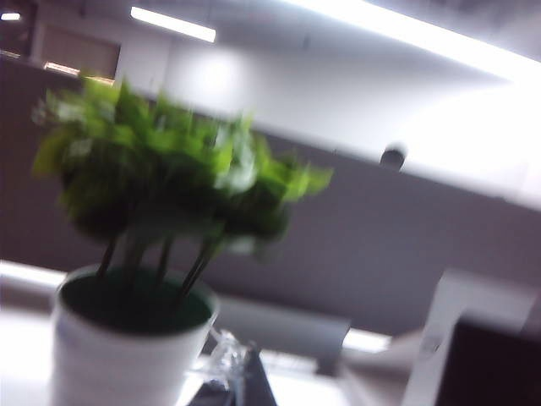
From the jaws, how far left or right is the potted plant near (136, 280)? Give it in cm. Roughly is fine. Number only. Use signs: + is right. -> -15
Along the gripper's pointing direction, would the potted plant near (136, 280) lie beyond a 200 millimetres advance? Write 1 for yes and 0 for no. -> 1
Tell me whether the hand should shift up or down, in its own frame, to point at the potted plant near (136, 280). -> down
